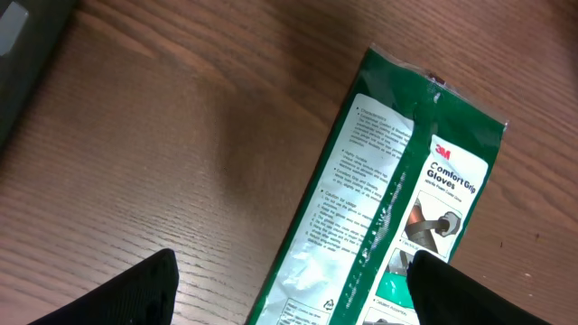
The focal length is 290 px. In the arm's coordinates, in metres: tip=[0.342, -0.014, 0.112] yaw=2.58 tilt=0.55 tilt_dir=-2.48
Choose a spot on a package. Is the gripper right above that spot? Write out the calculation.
Package: pixel (394, 190)
Spot straight below the gripper: (255, 218)
Error right in the image ≈ 0.103 m
Error up in the image ≈ 0.021 m
Image right, in the arm's axes = (cos(yaw), sin(yaw)) = (cos(2.58), sin(2.58)) = (-0.846, 0.533)
Image up, in the arm's axes = (-sin(yaw), cos(yaw)) = (-0.533, -0.846)
Move = error right × image right + error up × image up = 0.103 × (-0.846, 0.533) + 0.021 × (-0.533, -0.846) = (-0.098, 0.037) m
Target = tip + move = (0.342, -0.014) + (-0.098, 0.037) = (0.244, 0.023) m
Length of the move = √((-0.098)² + 0.037²) = 0.105 m
Lined up (within 0.02 m)? 0.105 ≥ 0.02, so no
